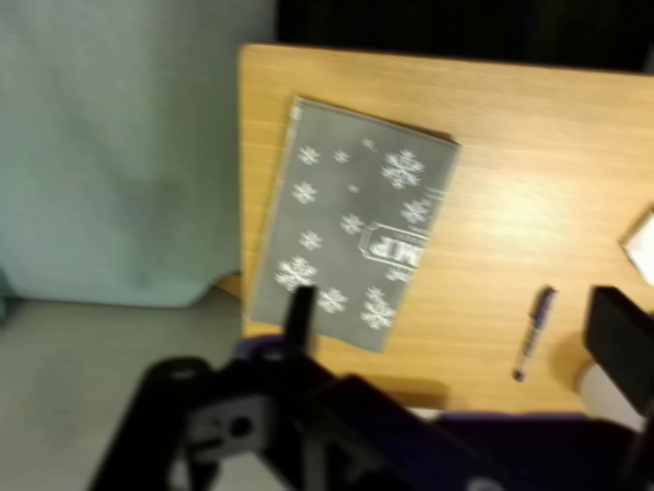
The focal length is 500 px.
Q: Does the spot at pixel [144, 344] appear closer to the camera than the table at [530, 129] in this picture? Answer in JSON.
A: {"value": false}
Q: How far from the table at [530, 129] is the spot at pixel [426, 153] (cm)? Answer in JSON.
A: {"value_cm": 11.0}
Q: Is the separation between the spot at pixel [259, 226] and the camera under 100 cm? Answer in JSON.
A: {"value": true}
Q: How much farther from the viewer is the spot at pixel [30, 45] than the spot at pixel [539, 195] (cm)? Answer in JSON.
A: {"value_cm": 17.3}
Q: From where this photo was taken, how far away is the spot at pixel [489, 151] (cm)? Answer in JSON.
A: {"value_cm": 51.6}
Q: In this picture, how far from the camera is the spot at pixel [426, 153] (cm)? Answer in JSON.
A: {"value_cm": 51.0}
